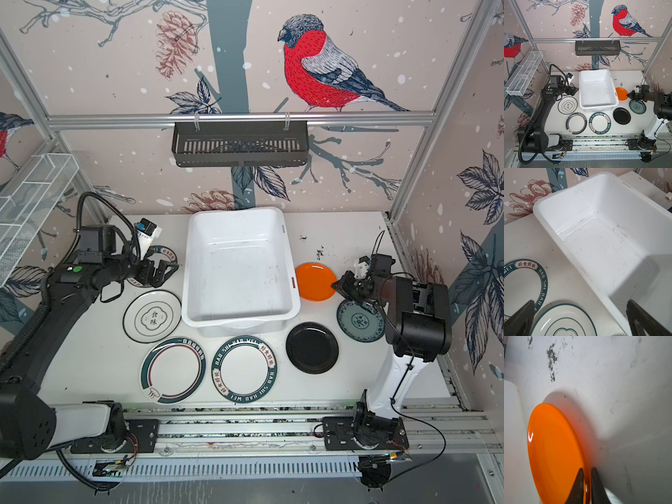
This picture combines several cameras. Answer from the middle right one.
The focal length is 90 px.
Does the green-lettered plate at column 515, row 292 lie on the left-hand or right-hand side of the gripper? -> left
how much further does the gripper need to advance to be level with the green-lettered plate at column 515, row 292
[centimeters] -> 15
